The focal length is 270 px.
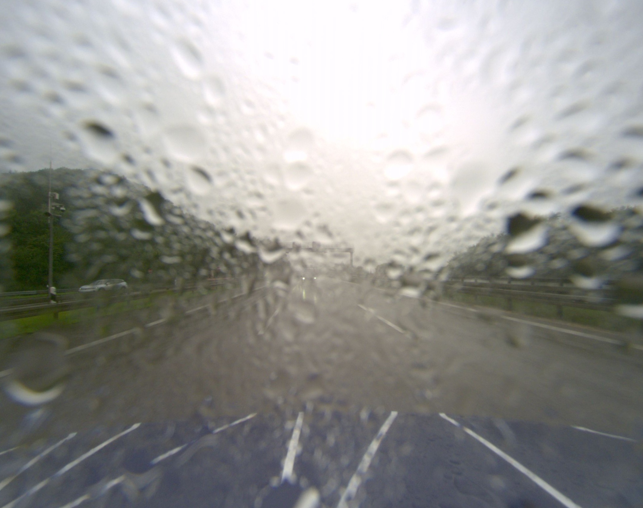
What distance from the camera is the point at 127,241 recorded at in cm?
7479

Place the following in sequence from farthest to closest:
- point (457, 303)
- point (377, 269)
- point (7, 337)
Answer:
point (377, 269) → point (457, 303) → point (7, 337)

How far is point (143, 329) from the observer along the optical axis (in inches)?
324

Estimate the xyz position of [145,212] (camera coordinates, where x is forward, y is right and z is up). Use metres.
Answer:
(76.72, -51.00, 11.88)

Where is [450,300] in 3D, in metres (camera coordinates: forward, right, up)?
(14.49, 6.53, -2.47)

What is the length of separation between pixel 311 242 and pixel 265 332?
1807 inches

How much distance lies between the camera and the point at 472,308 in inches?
469

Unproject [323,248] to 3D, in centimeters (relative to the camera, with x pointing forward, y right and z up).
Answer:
(5230, 3, 95)

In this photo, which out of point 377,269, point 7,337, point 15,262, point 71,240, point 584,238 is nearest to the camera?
point 7,337

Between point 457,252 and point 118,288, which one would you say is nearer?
point 118,288

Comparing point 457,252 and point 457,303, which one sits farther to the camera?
point 457,252

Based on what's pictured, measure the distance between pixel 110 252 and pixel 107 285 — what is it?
197 ft

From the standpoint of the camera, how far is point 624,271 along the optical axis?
4037 cm

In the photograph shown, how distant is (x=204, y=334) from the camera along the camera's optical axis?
7.27 metres

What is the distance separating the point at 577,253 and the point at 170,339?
57.3 m

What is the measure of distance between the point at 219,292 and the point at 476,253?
5960 centimetres

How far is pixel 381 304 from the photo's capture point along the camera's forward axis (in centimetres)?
1328

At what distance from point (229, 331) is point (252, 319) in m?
2.21

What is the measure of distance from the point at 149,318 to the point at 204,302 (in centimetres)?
581

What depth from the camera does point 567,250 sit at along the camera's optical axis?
46.2 meters

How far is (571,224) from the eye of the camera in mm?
52318

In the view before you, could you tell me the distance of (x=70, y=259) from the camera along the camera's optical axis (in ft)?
200
